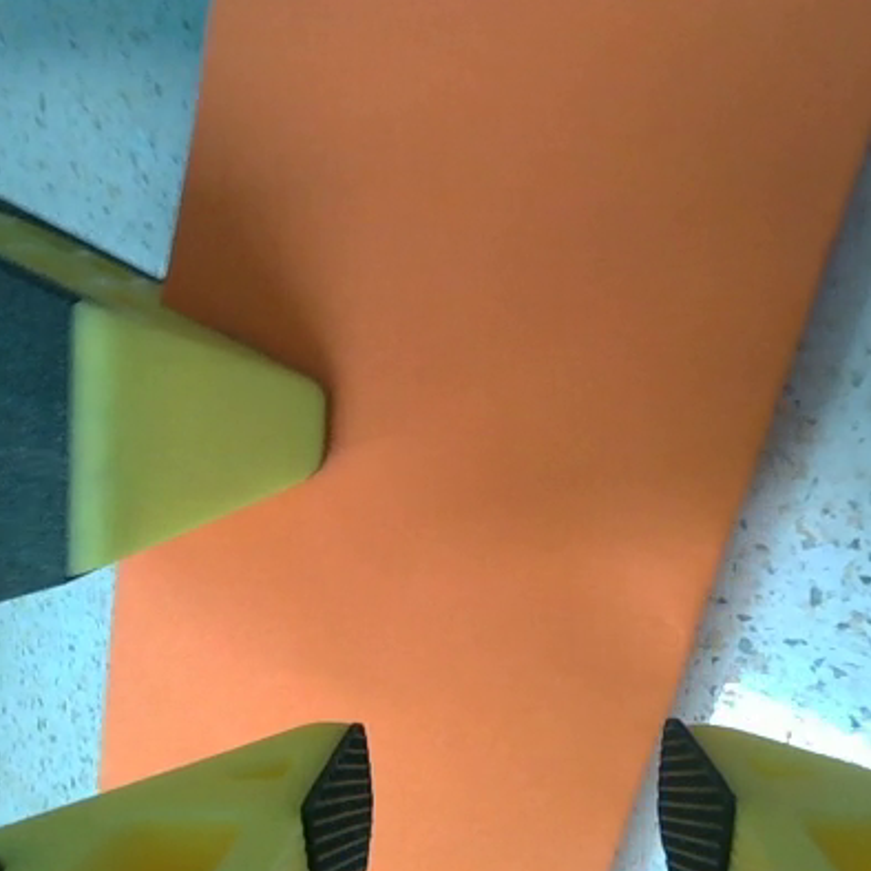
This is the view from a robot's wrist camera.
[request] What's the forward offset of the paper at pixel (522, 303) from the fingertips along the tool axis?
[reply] 5.5 cm
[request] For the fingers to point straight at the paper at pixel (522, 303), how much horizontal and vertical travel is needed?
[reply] 0.1 cm to the right and 3.4 cm up
